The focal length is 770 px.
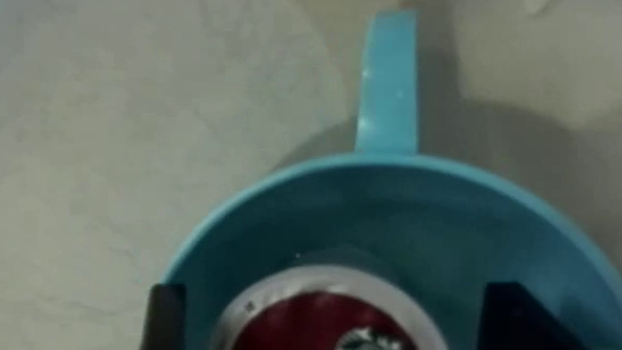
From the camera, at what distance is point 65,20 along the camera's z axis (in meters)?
0.166

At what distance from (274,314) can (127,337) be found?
7.1 centimetres

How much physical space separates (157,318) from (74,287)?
6.4 centimetres

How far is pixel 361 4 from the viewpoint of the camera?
0.181 metres

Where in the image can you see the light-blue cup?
(431, 208)

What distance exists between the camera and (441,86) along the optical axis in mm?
192

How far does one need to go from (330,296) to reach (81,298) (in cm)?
8.0

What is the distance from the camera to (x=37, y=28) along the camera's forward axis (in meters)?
0.165

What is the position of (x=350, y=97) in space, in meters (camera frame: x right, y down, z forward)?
(0.009, -0.018, 0.190)

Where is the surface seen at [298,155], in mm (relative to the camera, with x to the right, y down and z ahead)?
(-3, -5, 194)

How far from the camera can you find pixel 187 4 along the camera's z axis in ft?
0.567

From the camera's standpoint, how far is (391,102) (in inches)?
6.45

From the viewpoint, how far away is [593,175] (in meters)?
0.200

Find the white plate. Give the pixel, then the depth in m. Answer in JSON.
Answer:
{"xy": [45, 162], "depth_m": 0.180}

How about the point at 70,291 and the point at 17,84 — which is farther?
the point at 70,291

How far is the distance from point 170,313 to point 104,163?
57mm

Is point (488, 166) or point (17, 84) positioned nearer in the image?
point (17, 84)

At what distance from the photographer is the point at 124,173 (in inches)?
7.33
